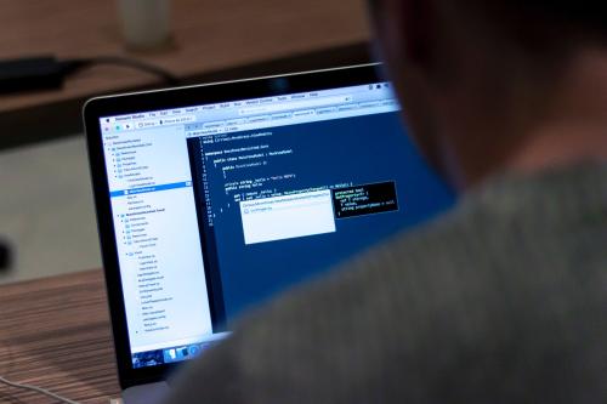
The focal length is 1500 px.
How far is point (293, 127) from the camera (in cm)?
113.2
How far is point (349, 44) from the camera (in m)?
1.66
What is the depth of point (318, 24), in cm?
170.1
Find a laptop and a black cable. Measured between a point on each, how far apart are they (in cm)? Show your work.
Laptop: pixel (240, 203), depth ≈ 112.5 cm
Black cable: pixel (120, 62), depth ≈ 161.9 cm
Difference across the image ≈ 21.4 cm
Depth difference = 161.9 - 112.5 = 49.4 cm
Straight-line distance = √(difference across the image² + depth difference²) = √(21.4² + 49.4²) = 53.8 cm
